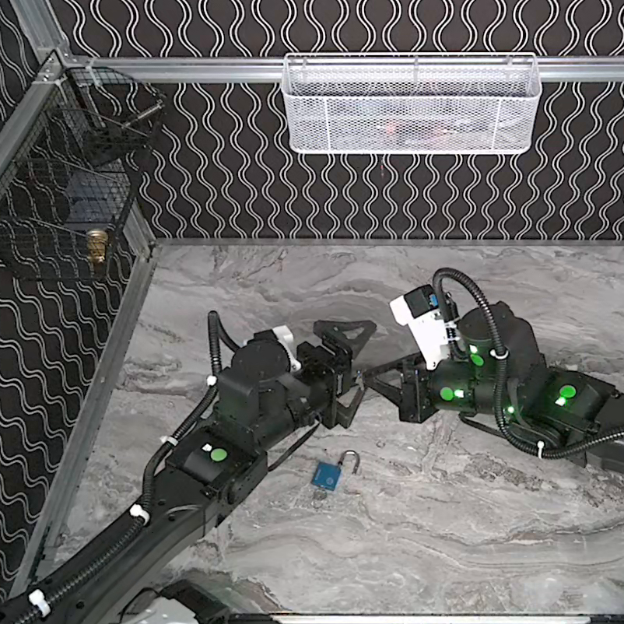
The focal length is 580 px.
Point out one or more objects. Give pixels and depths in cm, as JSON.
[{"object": "blue padlock", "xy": [327, 476], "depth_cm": 90.2}, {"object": "white wire basket", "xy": [481, 110], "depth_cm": 95.8}, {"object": "black wire basket", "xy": [57, 207], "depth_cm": 94.5}]
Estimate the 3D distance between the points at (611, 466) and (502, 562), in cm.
38.2
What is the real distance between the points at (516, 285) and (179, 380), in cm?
66.0
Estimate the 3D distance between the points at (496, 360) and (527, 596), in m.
0.440
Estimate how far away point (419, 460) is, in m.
0.928
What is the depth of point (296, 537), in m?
0.852
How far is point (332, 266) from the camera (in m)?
1.190
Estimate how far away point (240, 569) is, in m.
0.825
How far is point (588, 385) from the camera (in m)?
0.567
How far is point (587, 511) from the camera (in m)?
0.877
